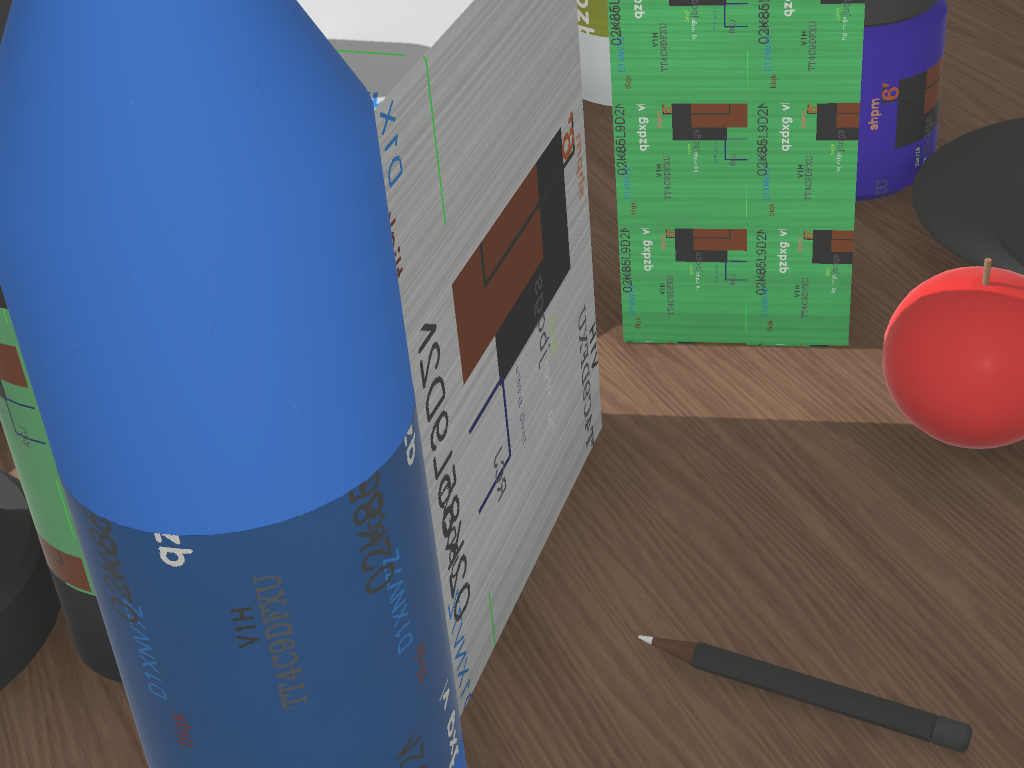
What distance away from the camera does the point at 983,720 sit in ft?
1.629

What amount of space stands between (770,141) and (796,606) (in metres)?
0.185

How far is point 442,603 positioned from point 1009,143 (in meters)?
0.463

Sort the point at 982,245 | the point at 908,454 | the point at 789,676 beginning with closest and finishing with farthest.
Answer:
the point at 789,676
the point at 908,454
the point at 982,245

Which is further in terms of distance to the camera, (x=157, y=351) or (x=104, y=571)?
(x=104, y=571)

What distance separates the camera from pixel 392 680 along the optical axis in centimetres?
40.3

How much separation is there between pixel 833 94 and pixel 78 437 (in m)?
0.353

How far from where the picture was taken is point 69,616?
53.7cm

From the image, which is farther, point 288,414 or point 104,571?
point 104,571

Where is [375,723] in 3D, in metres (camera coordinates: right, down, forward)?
(-0.035, 0.086, 0.405)

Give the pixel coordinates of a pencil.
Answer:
(820, 693)

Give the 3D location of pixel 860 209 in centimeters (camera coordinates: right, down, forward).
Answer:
(16.6, -8.3, 76.2)

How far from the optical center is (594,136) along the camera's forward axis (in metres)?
0.847

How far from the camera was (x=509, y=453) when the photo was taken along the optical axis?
0.527 metres

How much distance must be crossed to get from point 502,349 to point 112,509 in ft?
0.575

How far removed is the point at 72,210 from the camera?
314 mm

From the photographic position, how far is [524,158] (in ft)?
1.651

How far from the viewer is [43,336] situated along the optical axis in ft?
1.107
